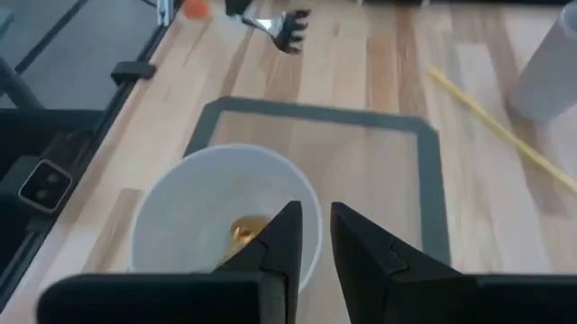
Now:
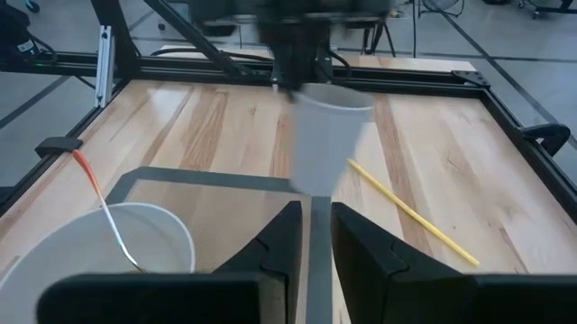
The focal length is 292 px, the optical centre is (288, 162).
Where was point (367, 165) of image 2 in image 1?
[479, 99]
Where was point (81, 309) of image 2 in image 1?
on the gripper
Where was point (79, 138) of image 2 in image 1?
[151, 62]
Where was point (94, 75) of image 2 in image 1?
out of view
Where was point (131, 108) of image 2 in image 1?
[197, 27]
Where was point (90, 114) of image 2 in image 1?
[155, 34]
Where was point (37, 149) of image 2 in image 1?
[112, 75]
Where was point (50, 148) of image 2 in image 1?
[125, 74]
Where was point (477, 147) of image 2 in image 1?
out of view
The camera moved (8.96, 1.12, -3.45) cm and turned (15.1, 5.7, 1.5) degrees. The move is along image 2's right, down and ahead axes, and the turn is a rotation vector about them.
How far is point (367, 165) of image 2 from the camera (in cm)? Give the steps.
Same point in image 1: (479, 99)
Lens distortion: small
Without the rotation = (479, 99) rotated by (-15.1, -5.7, -1.5) degrees = (436, 174)
Parallax in x = 436 - 367 = 69 px
Pixels from centre = 436 - 288 = 148 px
Depth = (focal length × move right - pixels from centre × move ahead) / parallax = (292 × 8.96 - 148 × (-3.45)) / 69 = (2616.32 - (-510.6)) / 69 = 3126.92 / 69 = 45.3 cm
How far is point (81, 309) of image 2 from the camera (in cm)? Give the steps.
Same point in image 1: it moves with the camera, so can't triangulate
Depth ≈ 3.5 cm
